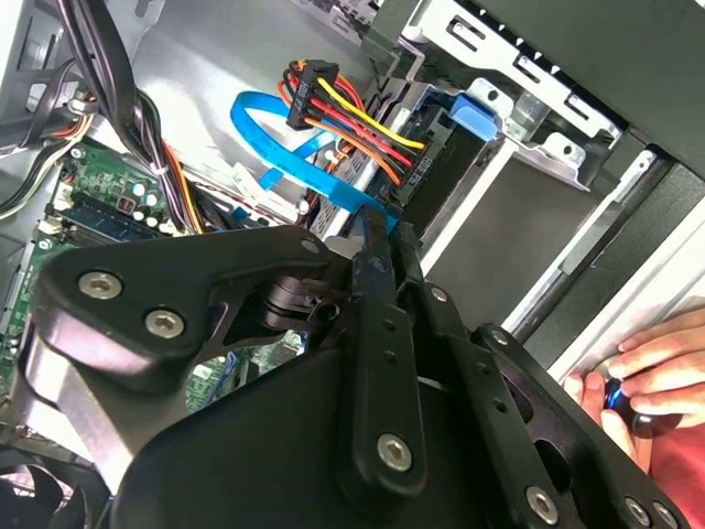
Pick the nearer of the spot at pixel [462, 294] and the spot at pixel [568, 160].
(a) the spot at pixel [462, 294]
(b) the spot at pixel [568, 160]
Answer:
b
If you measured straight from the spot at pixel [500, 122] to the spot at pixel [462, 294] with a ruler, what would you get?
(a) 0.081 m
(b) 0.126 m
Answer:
b
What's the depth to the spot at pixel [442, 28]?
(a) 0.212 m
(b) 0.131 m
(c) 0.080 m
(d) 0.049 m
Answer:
b
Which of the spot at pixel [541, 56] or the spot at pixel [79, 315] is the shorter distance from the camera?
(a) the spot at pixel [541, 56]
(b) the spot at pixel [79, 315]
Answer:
b
